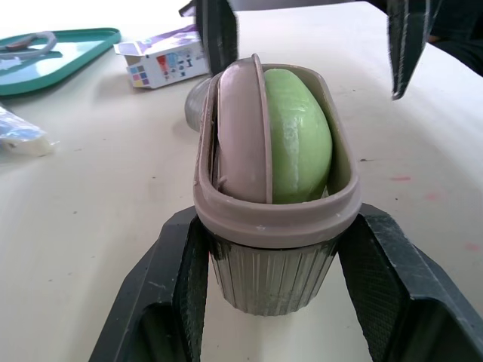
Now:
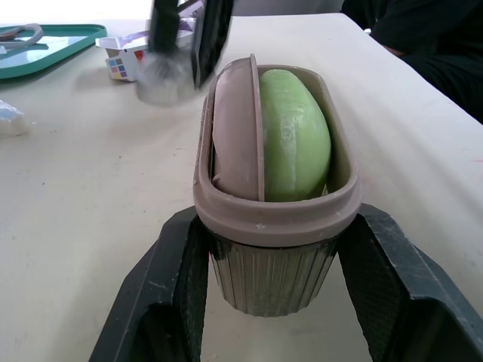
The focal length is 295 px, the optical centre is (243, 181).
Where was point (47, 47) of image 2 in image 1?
[61, 55]
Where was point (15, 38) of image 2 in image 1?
[29, 47]
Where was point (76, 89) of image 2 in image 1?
[96, 99]
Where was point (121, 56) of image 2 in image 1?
[143, 63]
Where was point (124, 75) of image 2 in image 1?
[147, 82]
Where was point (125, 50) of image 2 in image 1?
[147, 56]
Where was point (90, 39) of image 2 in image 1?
[107, 44]
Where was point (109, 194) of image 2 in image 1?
[147, 224]
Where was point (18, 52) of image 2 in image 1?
[33, 62]
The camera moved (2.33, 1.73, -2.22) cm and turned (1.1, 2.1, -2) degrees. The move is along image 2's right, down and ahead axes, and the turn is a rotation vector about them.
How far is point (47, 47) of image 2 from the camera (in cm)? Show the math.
In image 1: (61, 55)
Lens distortion: too large to triangulate
Depth by eye ≈ 40.7 cm
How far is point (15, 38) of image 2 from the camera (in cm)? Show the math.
In image 1: (29, 47)
Lens distortion: too large to triangulate
Depth by eye ≈ 42.2 cm
